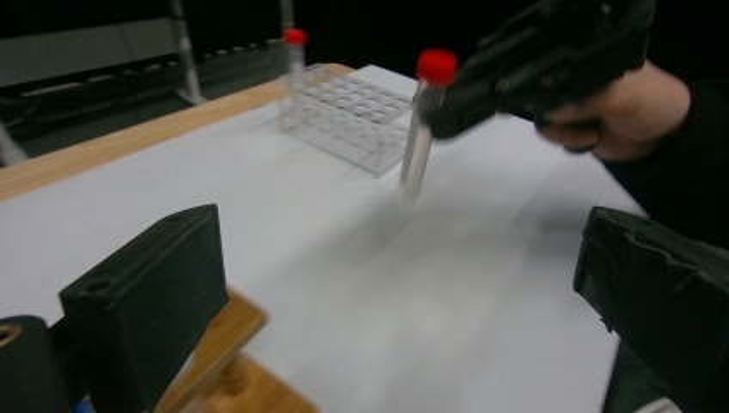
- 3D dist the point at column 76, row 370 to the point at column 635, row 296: 4 inches
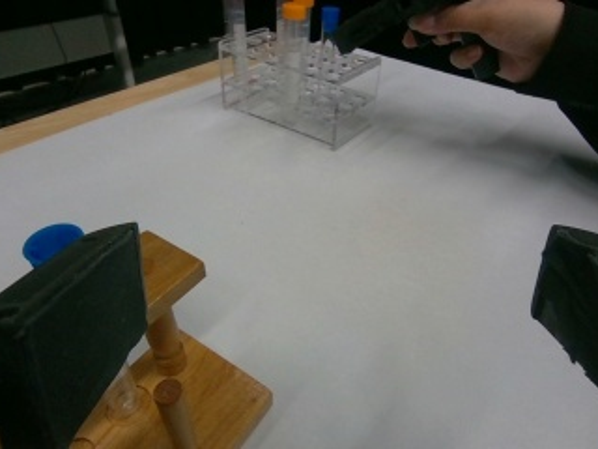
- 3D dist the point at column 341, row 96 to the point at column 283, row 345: 10 inches
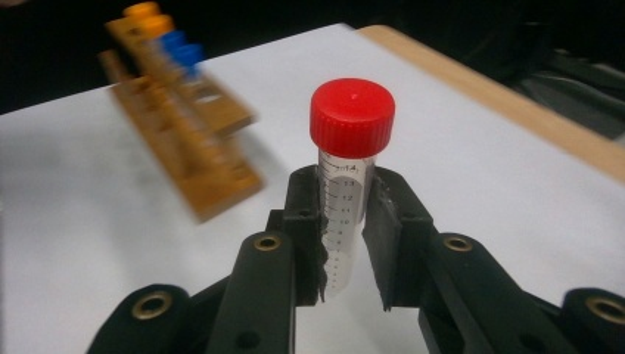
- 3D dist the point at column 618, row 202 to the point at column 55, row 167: 21 inches
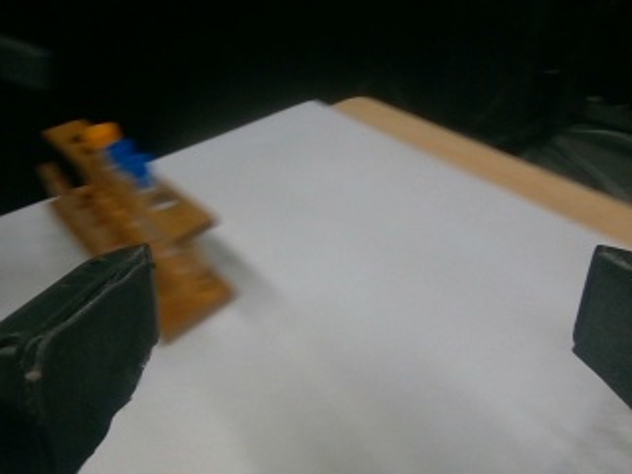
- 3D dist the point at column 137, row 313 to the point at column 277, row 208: 15 inches
